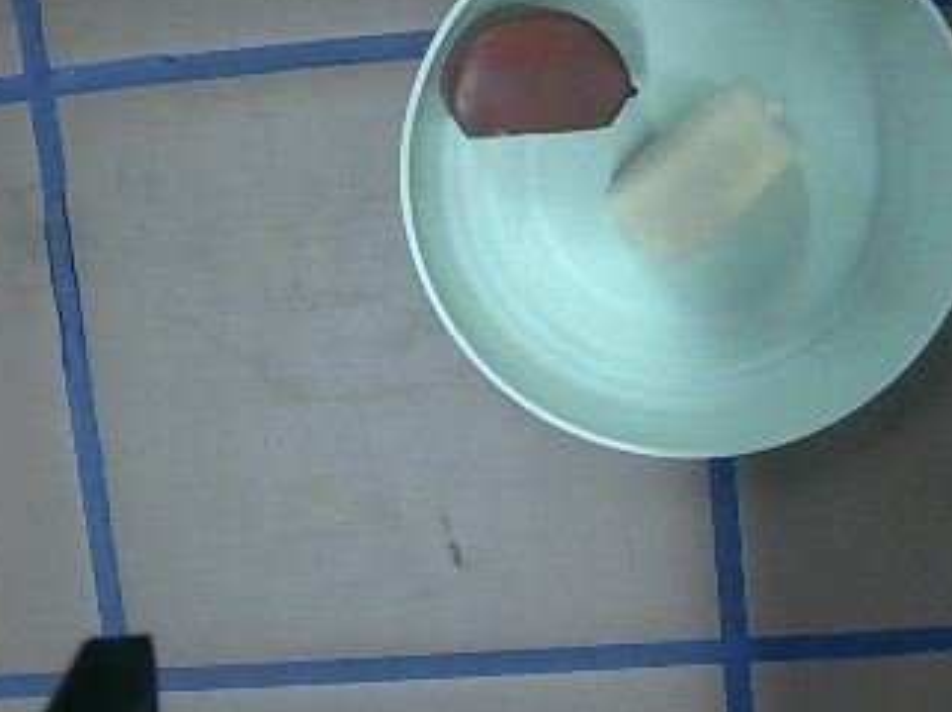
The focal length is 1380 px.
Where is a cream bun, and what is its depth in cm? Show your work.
Location: (704, 173)
Endpoints: (630, 239), (777, 110)
Span in pixels = √((777 - 630)² + (239 - 110)²) = 196 px
Physical span ≈ 6.8 cm
Depth = focal length · physical span / span in pixels = 1380 · 6.8 / 196 = 47.9 cm
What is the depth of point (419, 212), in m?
0.483
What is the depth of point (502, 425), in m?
0.516
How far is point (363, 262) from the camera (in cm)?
51.2
